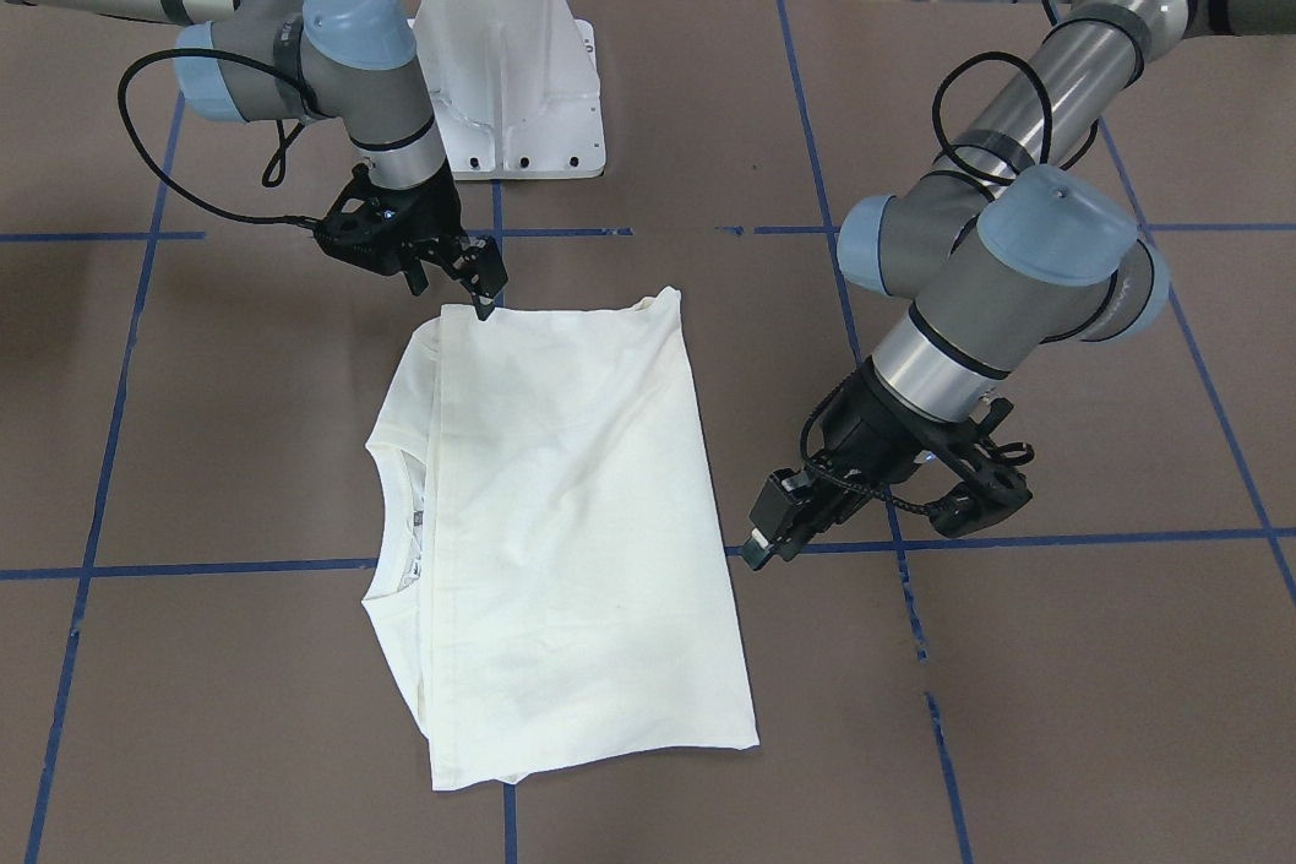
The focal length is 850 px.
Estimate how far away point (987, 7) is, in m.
1.198
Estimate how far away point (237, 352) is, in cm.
91.9
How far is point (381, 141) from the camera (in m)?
0.691
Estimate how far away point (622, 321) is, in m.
0.928
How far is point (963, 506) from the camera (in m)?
0.507
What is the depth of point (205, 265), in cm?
96.3
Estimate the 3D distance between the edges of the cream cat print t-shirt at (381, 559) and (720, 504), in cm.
34.1
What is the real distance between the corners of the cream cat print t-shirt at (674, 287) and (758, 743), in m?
0.473
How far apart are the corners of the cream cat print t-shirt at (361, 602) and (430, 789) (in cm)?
18.2
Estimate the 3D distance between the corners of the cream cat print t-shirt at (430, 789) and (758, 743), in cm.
29.6
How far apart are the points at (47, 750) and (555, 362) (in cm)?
59.4
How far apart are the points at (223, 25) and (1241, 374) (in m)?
1.116
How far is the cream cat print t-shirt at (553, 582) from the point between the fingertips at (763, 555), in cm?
22.3
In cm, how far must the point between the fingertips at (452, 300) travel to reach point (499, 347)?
7.1
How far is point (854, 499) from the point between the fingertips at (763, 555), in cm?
9.1
